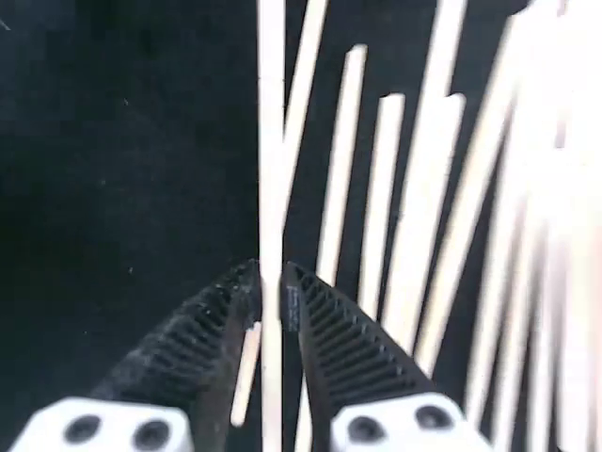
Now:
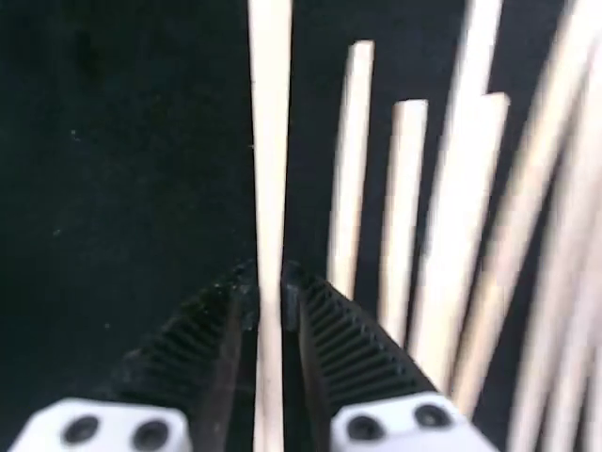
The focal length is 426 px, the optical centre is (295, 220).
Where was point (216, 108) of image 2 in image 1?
[238, 87]
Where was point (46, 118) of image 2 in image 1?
[103, 85]
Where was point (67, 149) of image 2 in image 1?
[116, 111]
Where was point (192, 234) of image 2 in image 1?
[209, 187]
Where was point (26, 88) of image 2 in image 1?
[90, 60]
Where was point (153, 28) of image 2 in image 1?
[195, 24]
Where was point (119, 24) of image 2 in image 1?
[170, 18]
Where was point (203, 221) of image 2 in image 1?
[219, 176]
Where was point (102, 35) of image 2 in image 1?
[155, 25]
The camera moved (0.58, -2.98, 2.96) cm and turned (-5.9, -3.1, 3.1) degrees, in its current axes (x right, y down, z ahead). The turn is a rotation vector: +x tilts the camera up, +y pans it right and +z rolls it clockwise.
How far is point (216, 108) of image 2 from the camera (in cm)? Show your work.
Match in image 1: (238, 87)
Lens distortion: small
Without the rotation = (238, 87) rotated by (5.9, 3.1, -3.1) degrees = (251, 41)
Parallax in y = 41 − 108 = -67 px
Pixels from centre = 41 − 220 = -179 px
Depth = (focal length × move down − pixels from centre × move ahead) / parallax = (426 × (-2.98) − (-179) × 2.96) / (-67) = (-1269.48 − (-529.84)) / (-67) = -739.64 / (-67) = 11.0 cm
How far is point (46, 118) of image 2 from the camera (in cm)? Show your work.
Match in image 1: (103, 85)
Lens distortion: small
Without the rotation = (103, 85) rotated by (5.9, 3.1, -3.1) degrees = (115, 49)
Parallax in x = 115 − 46 = 69 px
Pixels from centre = 115 − 295 = -180 px
Depth = (focal length × move right − pixels from centre × move ahead) / parallax = (426 × 0.58 − (-180) × 2.96) / 69 = (247.08 − (-532.8)) / 69 = 779.88 / 69 = 11.3 cm
